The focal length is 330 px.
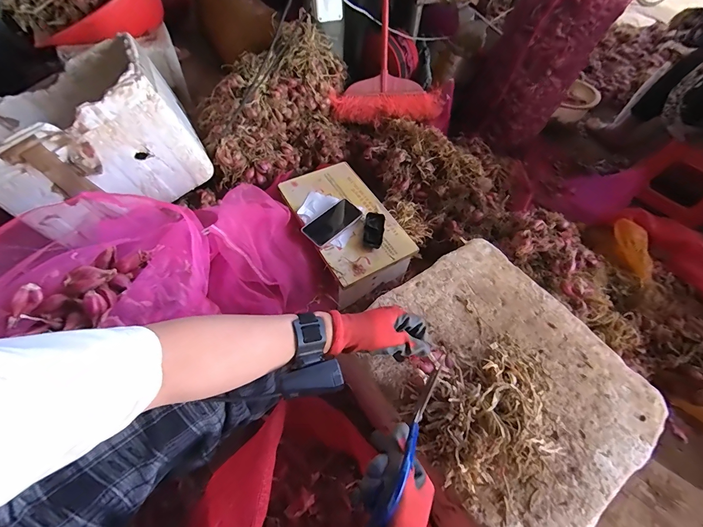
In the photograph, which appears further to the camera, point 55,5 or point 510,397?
point 55,5

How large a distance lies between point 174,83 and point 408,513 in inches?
62.19

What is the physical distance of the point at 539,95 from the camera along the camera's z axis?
122.4 cm

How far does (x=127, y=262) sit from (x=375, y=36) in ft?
3.632

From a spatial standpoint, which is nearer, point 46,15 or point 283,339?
point 283,339

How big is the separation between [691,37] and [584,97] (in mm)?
495

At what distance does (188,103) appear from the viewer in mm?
1397

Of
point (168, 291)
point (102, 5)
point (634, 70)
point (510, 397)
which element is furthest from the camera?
point (634, 70)

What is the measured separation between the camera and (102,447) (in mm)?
326

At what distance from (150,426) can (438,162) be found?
0.977 m

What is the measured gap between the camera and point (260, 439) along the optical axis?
58.8 centimetres

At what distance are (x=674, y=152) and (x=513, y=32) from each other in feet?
2.297

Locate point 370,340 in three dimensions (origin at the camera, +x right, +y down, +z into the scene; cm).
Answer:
(2.4, 9.5, 40.3)

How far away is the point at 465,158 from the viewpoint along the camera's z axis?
101.5cm

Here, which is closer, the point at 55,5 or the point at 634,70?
the point at 55,5

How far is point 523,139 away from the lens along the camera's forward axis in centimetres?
140.5

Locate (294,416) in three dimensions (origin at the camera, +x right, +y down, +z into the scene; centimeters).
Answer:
(-11.9, 31.8, 68.5)

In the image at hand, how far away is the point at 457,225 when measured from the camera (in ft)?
3.105

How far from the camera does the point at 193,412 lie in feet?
1.182

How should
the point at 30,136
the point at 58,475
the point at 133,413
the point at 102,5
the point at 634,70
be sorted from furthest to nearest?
the point at 634,70 > the point at 102,5 > the point at 30,136 > the point at 58,475 > the point at 133,413

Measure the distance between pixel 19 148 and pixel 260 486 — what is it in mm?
810

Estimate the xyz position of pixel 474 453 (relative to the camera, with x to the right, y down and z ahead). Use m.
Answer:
(0.151, 0.233, 0.403)

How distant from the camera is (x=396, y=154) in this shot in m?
1.021
